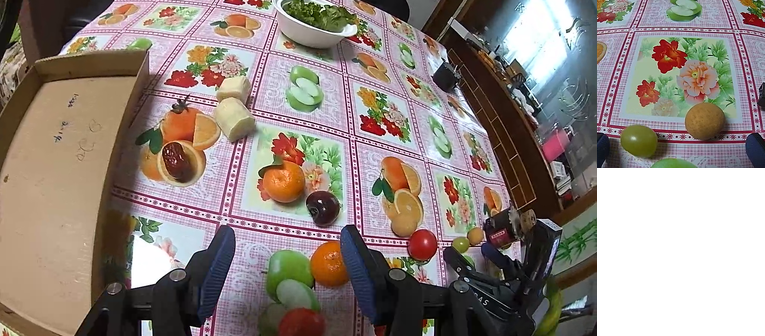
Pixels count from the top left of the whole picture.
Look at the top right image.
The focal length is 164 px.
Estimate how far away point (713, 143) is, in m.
0.112
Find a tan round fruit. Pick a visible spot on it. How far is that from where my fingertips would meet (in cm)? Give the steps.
Where the fingertips would meet: pixel (678, 132), depth ≈ 12.9 cm
Tan round fruit: pixel (705, 121), depth ≈ 10.2 cm
Forward = object depth − fingertip depth = 10.2 − 12.9 = -2.7 cm
Right of the fingertips ≈ 1.7 cm
Down from the fingertips ≈ -1.5 cm
Straight-line distance = √(forward² + right² + down²) = √((-2.7)² + 1.7² + (-1.5)²) = 3.5 cm
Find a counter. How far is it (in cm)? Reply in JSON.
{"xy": [752, 11], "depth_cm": 20.3}
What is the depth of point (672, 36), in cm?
17.4
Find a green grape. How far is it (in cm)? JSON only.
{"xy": [639, 140], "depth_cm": 9.5}
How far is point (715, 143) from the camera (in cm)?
11.1
